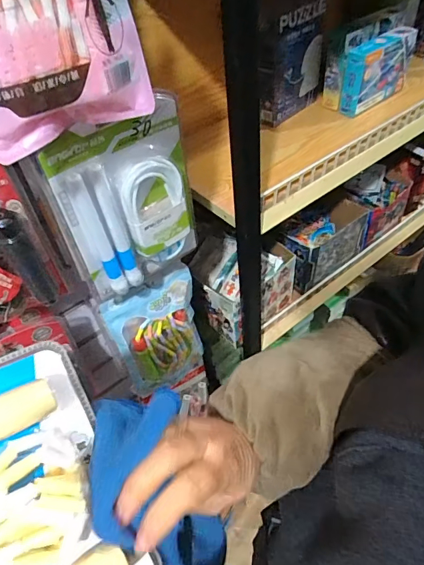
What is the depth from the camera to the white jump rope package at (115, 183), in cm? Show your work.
Edge pixels: (77, 125), (143, 284)
Real span parallel to the image plane ~ 21.3 cm
Span in pixels = sqrt((143 - 77)**2 + (284 - 125)**2) = 172 px
Focal length ~ 420 px
Depth = focal length * real span / span in pixels = 420 * 21.3 / 172 = 52.0 cm
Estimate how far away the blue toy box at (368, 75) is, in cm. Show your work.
Edge pixels: (400, 37), (341, 113)
Real span parallel to the image plane ~ 20.1 cm
Span in pixels = sqrt((400 - 341)**2 + (113 - 37)**2) = 96 px
Depth = focal length * real span / span in pixels = 420 * 20.1 / 96 = 87.9 cm
